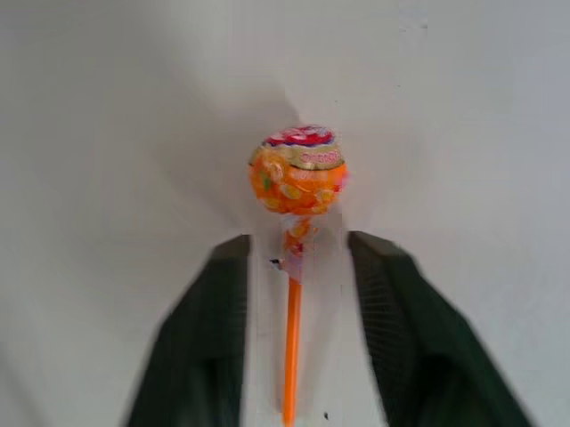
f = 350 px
[INFO] orange lollipop (x, y): <296, 173>
[INFO] viewer distance to the point at <254, 92>: 10.9cm
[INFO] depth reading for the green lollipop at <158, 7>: Not in this picture
[INFO] distance the point at <213, 94> to the point at <259, 240>: 4.8cm
